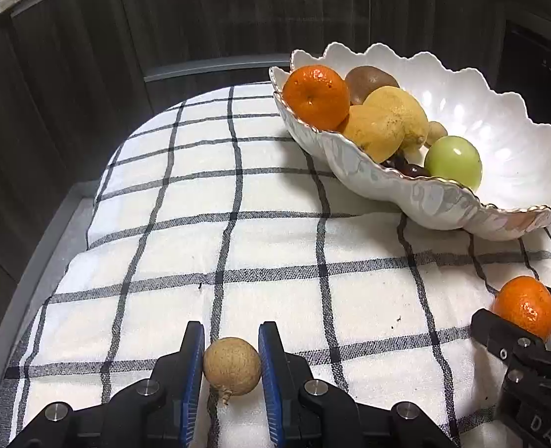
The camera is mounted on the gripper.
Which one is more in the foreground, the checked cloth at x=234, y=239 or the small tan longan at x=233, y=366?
the small tan longan
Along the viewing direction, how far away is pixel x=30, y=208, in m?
0.697 m
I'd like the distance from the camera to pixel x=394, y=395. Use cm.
12.3 cm
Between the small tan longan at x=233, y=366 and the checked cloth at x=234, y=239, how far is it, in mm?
105 mm
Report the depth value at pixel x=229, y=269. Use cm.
17.7 cm
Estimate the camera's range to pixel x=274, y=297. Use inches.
6.4 in
